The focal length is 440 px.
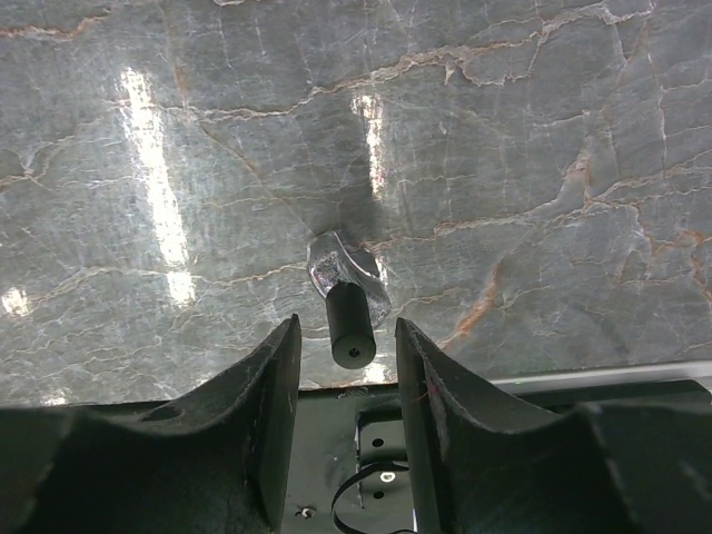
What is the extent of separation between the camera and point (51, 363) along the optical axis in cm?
20.7

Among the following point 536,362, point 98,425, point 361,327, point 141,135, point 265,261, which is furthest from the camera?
point 536,362

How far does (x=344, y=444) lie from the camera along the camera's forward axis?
0.793ft

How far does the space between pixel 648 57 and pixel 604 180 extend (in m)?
0.051

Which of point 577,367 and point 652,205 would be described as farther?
point 577,367

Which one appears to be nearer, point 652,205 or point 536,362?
point 652,205

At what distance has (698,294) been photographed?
225mm

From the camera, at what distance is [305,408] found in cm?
23.0

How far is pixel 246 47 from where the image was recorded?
0.161m

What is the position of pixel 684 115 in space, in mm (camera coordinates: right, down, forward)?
(143, -66, 186)

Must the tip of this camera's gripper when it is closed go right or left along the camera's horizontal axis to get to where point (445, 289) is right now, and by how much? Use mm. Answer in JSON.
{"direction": "right", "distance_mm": 46}

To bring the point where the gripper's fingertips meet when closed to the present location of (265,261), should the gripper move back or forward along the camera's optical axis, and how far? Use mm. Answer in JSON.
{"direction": "forward", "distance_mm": 47}

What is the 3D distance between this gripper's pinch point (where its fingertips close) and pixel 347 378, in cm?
8.5

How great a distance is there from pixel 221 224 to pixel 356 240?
59mm

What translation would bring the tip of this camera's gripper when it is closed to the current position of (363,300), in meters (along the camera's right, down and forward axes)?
(0.005, -0.009, 0.012)

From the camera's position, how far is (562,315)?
0.222m

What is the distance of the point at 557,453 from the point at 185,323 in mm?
192

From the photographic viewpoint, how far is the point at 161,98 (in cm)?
16.5

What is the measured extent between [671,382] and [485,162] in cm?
17.1

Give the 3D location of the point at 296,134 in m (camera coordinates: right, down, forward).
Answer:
(-0.023, -0.054, 0.175)

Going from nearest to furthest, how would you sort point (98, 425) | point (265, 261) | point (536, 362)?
point (98, 425) → point (265, 261) → point (536, 362)

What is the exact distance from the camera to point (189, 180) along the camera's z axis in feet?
0.586

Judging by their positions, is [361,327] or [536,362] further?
[536,362]

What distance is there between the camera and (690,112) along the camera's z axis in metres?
0.186

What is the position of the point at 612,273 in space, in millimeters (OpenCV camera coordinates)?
(129, 3, 215)

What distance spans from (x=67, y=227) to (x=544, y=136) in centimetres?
20.6

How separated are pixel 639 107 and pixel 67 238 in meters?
0.250
